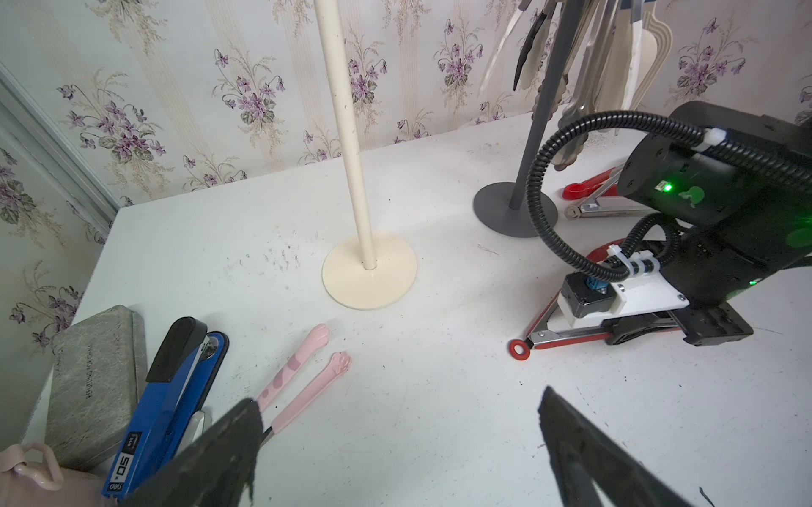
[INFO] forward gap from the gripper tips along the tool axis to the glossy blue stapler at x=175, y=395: 12.8 cm
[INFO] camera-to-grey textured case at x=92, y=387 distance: 28.8 cm
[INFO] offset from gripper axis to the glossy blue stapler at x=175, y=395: 22.3 cm left, 15.9 cm down
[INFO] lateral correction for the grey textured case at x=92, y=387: left
